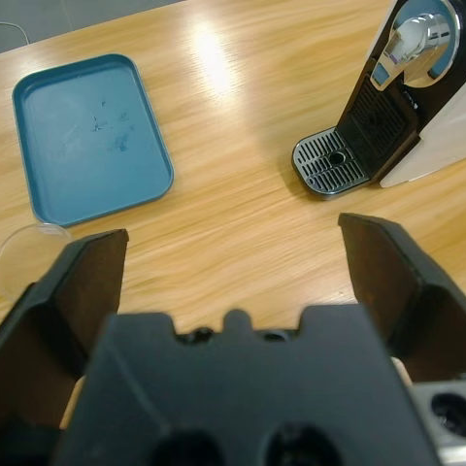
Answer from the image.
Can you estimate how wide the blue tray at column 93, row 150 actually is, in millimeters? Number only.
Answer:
171
